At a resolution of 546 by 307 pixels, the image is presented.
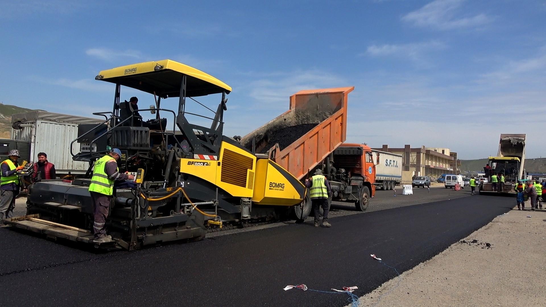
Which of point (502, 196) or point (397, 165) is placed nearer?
point (502, 196)

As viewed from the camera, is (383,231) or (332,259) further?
(383,231)

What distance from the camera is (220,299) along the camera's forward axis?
379 cm

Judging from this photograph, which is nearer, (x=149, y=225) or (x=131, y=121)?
(x=149, y=225)

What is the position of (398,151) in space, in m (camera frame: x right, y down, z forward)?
(19.19, -0.24, 59.19)

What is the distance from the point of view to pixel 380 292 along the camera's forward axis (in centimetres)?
429

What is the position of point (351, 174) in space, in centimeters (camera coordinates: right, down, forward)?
(264, 70, 1299)

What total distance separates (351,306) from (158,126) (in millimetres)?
4272

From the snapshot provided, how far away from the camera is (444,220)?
10852mm

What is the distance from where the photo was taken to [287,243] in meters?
6.69

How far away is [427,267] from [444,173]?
71296 millimetres

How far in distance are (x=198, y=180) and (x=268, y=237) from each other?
5.64 feet

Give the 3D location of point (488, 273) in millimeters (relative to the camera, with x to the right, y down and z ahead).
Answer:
(2936, 1636, 5285)

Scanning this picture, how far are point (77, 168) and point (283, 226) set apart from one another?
9.03 meters

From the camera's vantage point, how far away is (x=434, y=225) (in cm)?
966

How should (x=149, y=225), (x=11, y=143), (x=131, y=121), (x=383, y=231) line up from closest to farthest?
(x=149, y=225)
(x=131, y=121)
(x=383, y=231)
(x=11, y=143)

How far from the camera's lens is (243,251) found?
5.83 m

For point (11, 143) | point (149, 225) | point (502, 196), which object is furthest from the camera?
point (502, 196)

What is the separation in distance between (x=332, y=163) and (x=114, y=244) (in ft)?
25.6

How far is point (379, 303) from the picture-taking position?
12.9 feet

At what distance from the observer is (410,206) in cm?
1530

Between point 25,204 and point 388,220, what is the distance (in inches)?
412

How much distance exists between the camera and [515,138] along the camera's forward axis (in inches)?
1052
